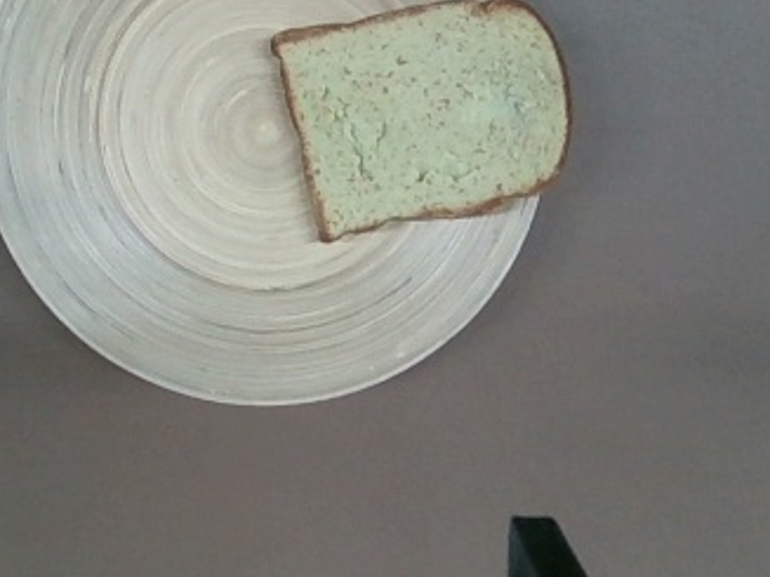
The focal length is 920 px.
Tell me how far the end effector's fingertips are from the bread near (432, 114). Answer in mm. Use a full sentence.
From the end effector fingertips to the bread near (432, 114) it is 336 mm.
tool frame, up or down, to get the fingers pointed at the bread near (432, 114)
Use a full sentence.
In the gripper's frame, pointing straight at the bread near (432, 114) requires the gripper to move up.
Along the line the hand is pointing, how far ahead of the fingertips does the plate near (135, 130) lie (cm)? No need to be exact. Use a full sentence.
Measured along the approach axis, the fingertips are short of the plate near (135, 130) by 35 cm.
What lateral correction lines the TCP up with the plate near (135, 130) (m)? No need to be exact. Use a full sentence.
To line the gripper up with the plate near (135, 130), it needs to move 0.08 m left.
